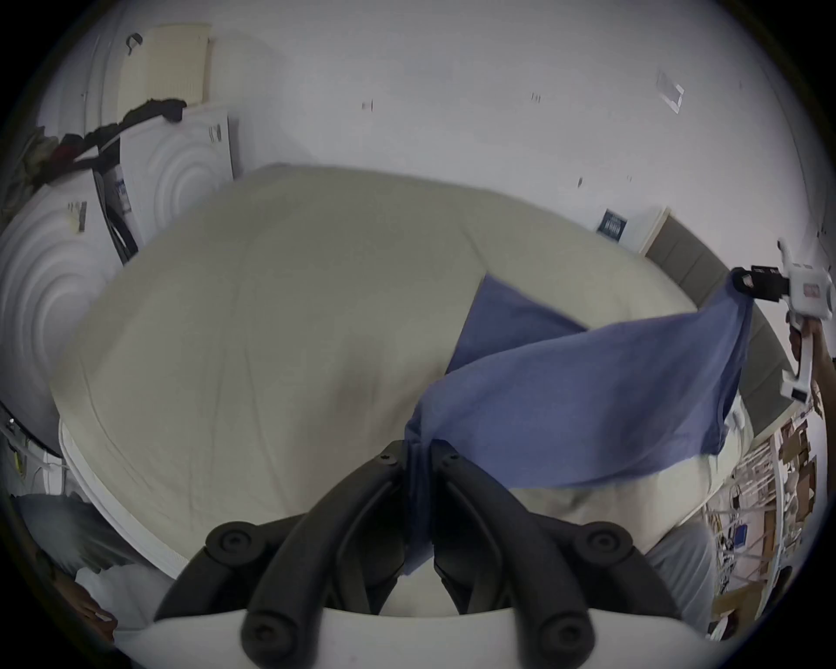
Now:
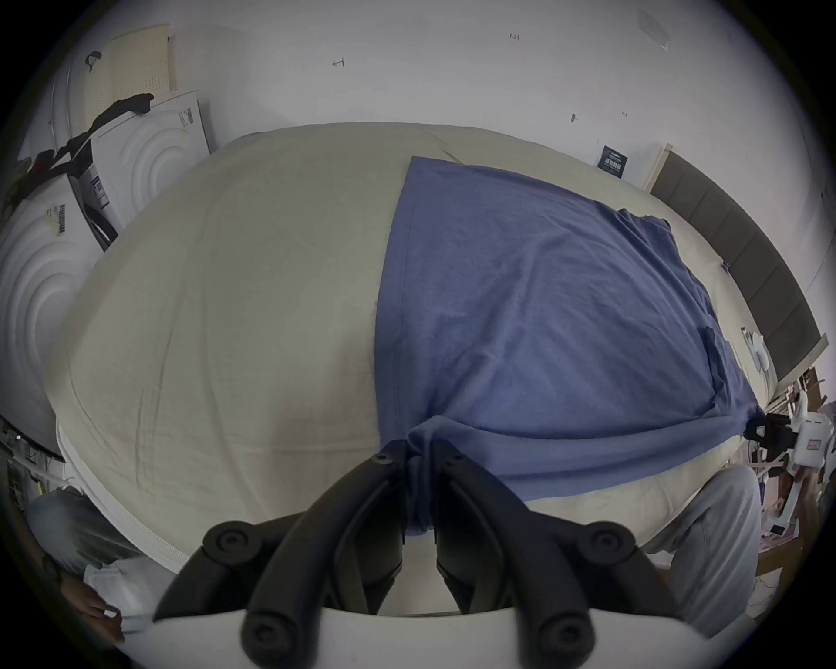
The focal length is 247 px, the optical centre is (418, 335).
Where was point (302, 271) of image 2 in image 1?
[342, 381]
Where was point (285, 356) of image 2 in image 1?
[334, 456]
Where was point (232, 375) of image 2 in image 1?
[289, 464]
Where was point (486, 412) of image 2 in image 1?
hidden
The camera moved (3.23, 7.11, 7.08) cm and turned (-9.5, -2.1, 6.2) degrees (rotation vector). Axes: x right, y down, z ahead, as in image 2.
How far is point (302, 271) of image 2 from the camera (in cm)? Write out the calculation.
Match in image 1: (342, 381)
Lens distortion: too large to triangulate
Depth ≈ 20.1 cm
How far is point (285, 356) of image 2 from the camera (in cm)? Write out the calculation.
Match in image 1: (334, 456)
Lens distortion: too large to triangulate
Depth ≈ 15.8 cm
